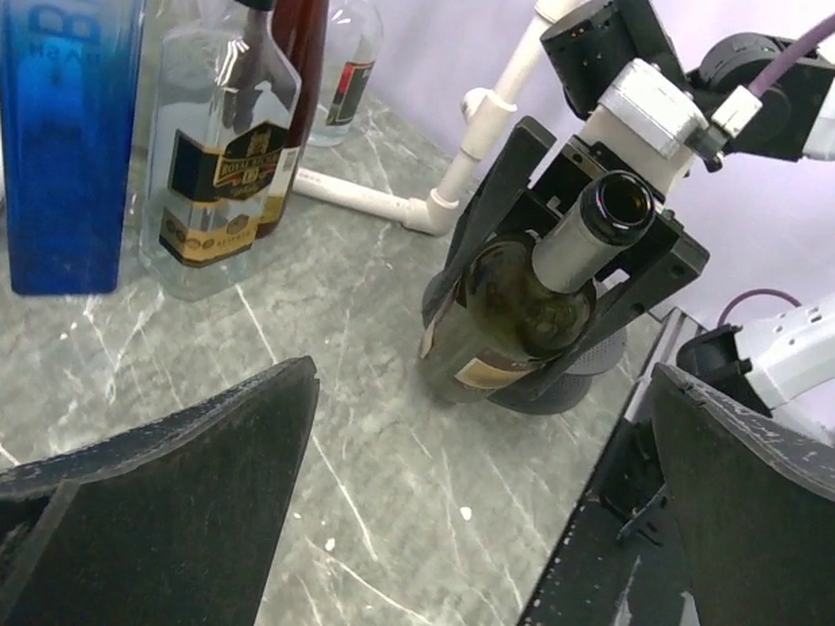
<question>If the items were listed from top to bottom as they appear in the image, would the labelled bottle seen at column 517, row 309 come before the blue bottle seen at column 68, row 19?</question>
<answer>no</answer>
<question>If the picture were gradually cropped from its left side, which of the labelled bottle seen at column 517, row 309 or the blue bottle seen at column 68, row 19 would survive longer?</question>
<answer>the labelled bottle</answer>
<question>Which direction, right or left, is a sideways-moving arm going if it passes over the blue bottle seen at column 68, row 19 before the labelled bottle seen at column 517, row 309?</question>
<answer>right</answer>
